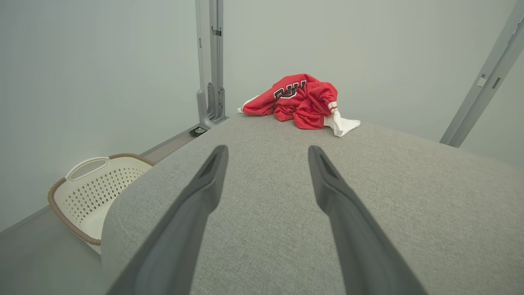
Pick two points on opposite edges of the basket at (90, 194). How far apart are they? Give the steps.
Actual size ~ 24.2 cm
Opposite edges: (69, 229), (116, 154)
Size in pixels = sqrt((116 - 69)**2 + (229 - 154)**2) = 89 px
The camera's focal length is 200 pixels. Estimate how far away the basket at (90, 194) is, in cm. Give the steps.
Depth = focal length * actual size / size in pixels = 200 * 24.2 / 89 = 54.4 cm
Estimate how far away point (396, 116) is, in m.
0.741
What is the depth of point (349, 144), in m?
0.383
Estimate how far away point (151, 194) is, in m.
0.272
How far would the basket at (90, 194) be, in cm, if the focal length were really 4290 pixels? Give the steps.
Depth = focal length * actual size / size in pixels = 4290 * 24.2 / 89 = 1166.5 cm
